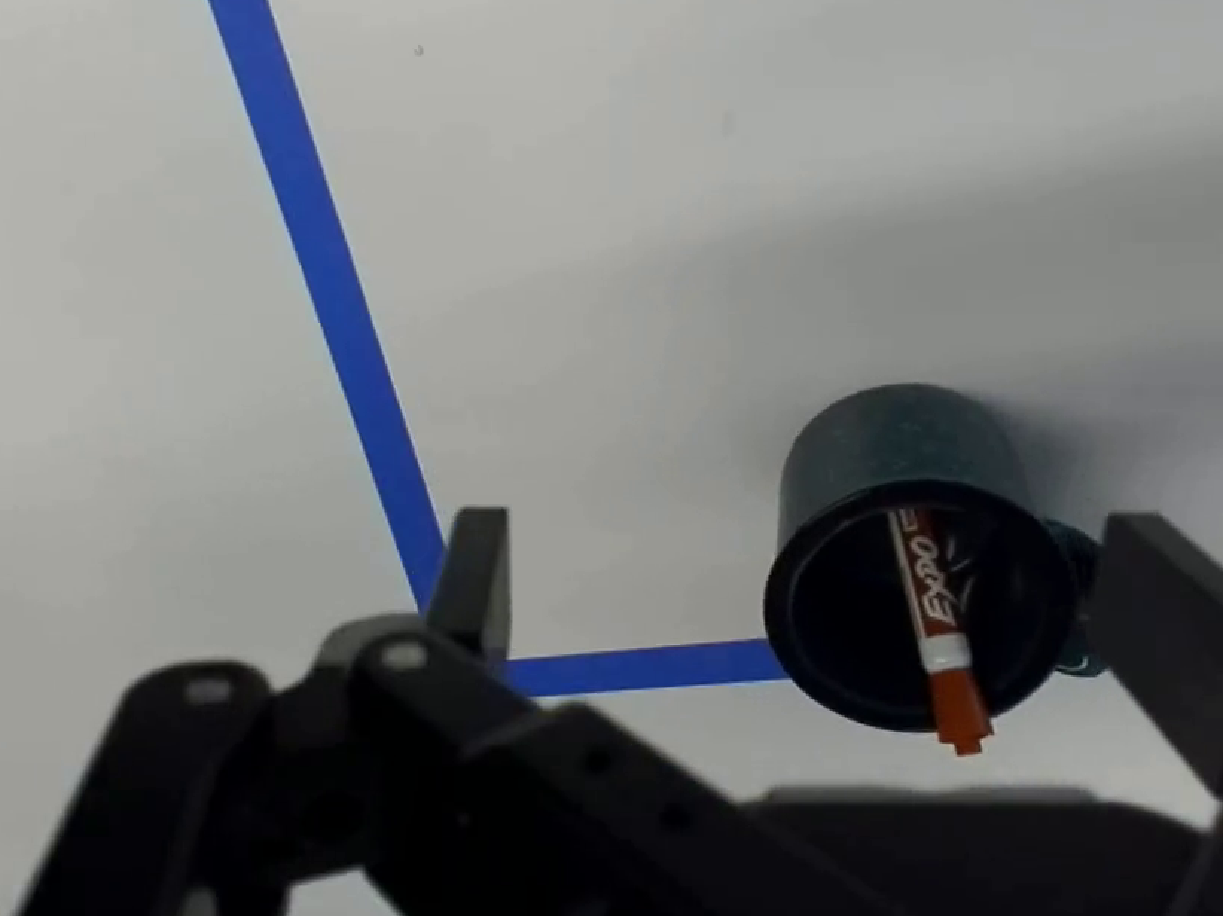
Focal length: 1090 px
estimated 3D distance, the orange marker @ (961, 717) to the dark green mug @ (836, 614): 67 millimetres.
